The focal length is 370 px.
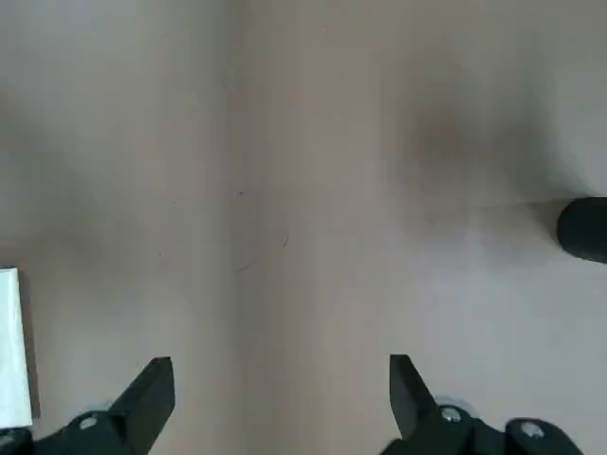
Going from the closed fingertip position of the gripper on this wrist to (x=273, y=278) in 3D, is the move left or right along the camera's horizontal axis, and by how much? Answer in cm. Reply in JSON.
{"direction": "left", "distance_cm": 3.9}

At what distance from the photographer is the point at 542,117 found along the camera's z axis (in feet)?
1.759

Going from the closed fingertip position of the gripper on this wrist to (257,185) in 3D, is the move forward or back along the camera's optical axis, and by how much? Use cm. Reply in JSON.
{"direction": "forward", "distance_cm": 39.0}

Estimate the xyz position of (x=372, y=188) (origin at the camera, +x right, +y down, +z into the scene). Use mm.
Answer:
(100, -61, 546)

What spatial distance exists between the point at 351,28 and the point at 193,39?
0.229 metres

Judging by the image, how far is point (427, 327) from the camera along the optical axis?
0.563m

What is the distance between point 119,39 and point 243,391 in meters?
0.559

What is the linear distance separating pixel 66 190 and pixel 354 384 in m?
0.529

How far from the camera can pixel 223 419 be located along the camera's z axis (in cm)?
57.6

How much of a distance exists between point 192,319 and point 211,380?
0.331 feet

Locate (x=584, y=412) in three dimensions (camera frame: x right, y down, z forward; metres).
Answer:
(0.439, 0.288, 0.573)

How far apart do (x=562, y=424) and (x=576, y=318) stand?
17.0cm

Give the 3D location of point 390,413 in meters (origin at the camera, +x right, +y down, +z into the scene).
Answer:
(0.134, 0.291, 0.574)

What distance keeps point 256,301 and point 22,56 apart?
19.49 inches

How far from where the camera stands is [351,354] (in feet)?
1.860

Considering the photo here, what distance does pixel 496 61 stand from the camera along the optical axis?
0.530 metres

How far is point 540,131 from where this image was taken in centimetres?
53.8

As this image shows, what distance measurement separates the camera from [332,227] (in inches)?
21.69

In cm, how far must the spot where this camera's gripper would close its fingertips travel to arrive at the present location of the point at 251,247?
40.5

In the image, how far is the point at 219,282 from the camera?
0.558 metres

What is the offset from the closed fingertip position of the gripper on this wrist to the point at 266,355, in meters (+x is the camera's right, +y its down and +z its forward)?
(-0.050, 0.142, 0.412)

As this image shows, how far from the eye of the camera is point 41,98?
535mm
